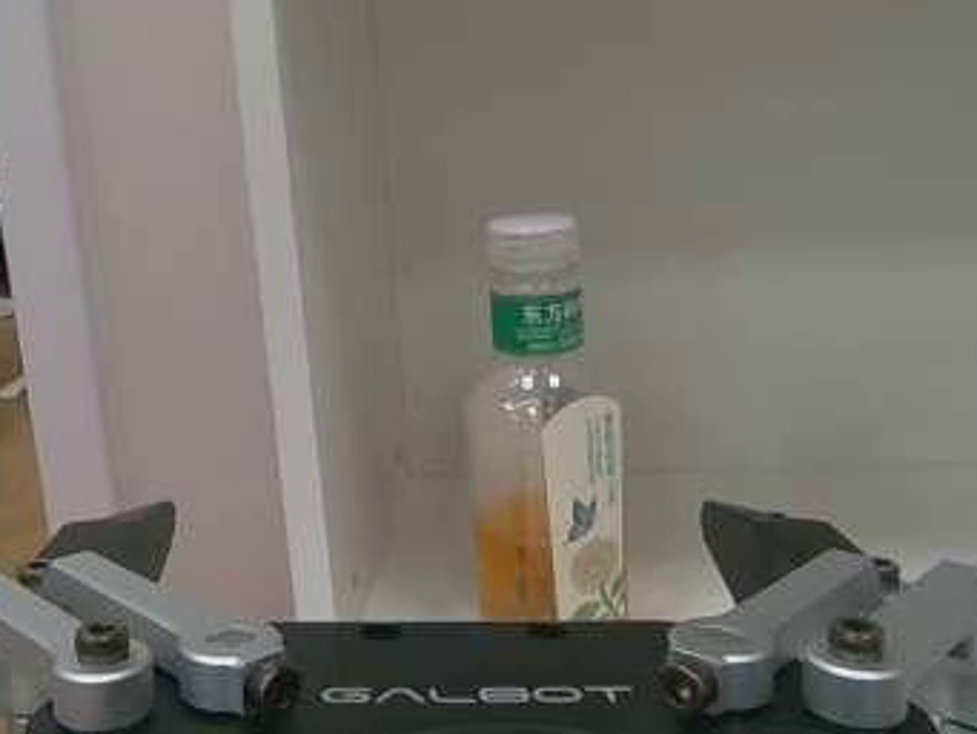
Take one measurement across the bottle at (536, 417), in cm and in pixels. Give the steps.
Physical size ≈ 6.8 cm
Edge pixels: (465, 420), (617, 415)
Apparent size = √((617 - 465)² + (420 - 415)²) = 152 px
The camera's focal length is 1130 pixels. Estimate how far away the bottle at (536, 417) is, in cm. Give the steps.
Depth = focal length · physical size / apparent size = 1130 · 6.8 / 152 = 50.6 cm
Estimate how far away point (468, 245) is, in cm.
70.2
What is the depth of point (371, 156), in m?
0.65
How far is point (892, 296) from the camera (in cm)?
66.6
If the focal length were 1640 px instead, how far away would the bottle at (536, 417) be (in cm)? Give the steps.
Depth = focal length · physical size / apparent size = 1640 · 6.8 / 152 = 73.4 cm
